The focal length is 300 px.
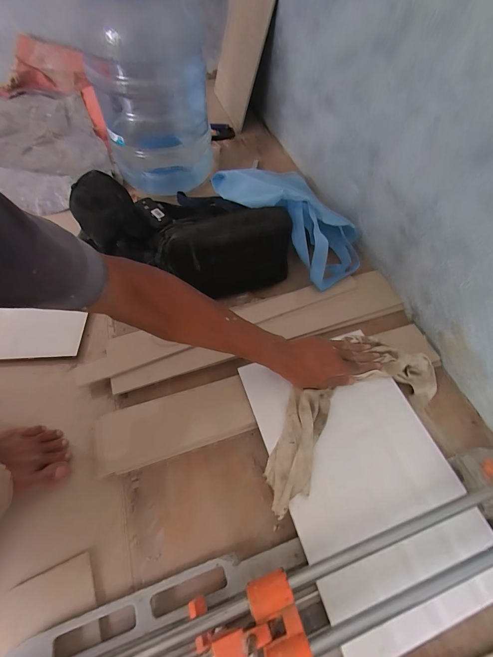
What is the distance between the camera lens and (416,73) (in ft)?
1.636

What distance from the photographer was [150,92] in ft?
1.984

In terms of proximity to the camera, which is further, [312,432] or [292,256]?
[292,256]

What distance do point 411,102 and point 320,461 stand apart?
0.625 meters

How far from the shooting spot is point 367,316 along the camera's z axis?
614 mm

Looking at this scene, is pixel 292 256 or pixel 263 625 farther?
pixel 292 256

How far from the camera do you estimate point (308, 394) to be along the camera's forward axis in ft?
1.598

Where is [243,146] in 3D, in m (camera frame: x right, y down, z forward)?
(-0.009, -0.597, 0.985)

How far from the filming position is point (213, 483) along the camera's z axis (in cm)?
47.2

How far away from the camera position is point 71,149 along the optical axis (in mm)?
917

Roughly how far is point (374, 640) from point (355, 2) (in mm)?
1096

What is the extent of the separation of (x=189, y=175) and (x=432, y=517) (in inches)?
34.90

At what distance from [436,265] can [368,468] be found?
0.375 m

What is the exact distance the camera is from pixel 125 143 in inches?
28.78

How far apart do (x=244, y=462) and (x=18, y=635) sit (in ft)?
1.096

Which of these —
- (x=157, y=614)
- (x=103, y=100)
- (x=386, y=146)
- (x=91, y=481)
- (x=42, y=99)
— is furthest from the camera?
(x=42, y=99)

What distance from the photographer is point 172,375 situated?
21.27 inches

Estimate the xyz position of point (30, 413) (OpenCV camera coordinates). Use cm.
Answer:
(-37.7, 14.8, 52.3)

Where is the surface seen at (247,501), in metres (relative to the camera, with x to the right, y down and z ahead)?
(0.001, 0.261, 0.453)

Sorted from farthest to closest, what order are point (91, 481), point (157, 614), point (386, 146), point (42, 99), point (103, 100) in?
1. point (42, 99)
2. point (103, 100)
3. point (386, 146)
4. point (91, 481)
5. point (157, 614)

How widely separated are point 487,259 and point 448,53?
1.032ft

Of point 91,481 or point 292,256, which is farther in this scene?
point 292,256

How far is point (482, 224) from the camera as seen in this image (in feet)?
1.489
